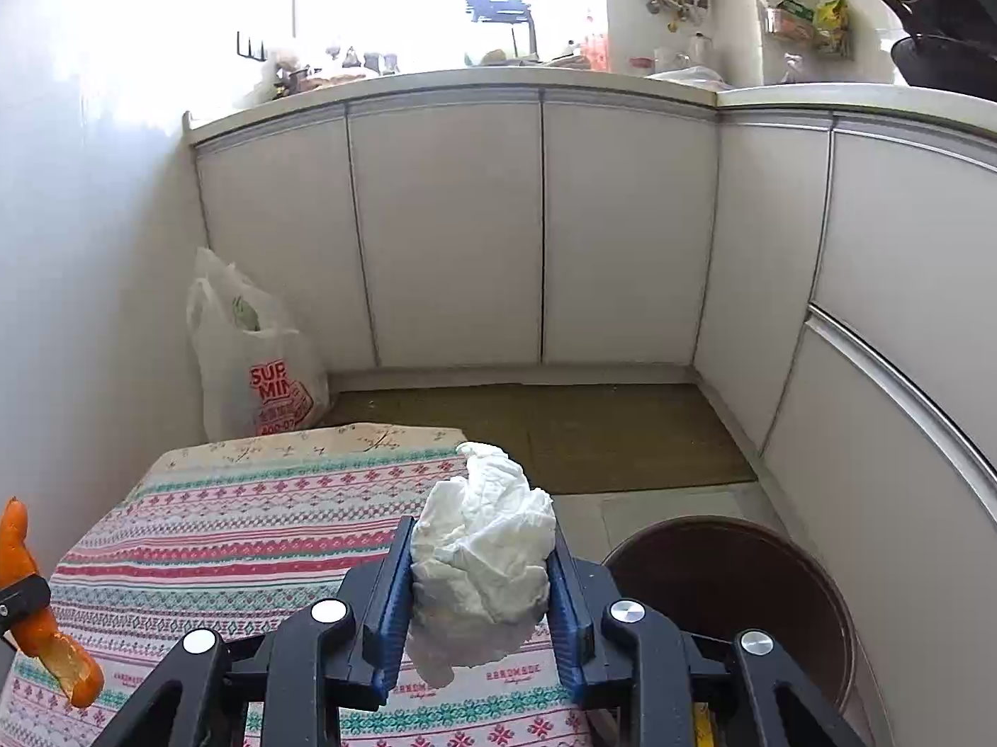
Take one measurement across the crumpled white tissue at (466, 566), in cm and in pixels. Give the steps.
Physical size ≈ 3.1 cm
Endpoints: (413, 560), (547, 576)
Size in the image = √((547 − 413)² + (576 − 560)²) = 135 px
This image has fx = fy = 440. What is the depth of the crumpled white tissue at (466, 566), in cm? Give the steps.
Distance = focal length × physical size ÷ size in the image = 440 × 3.1 ÷ 135 = 10.1 cm
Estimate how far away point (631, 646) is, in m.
0.067
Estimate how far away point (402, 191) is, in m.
0.836
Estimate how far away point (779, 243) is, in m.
0.608
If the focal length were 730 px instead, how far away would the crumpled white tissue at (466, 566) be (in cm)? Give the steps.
Distance = focal length × physical size ÷ size in the image = 730 × 3.1 ÷ 135 = 16.8 cm
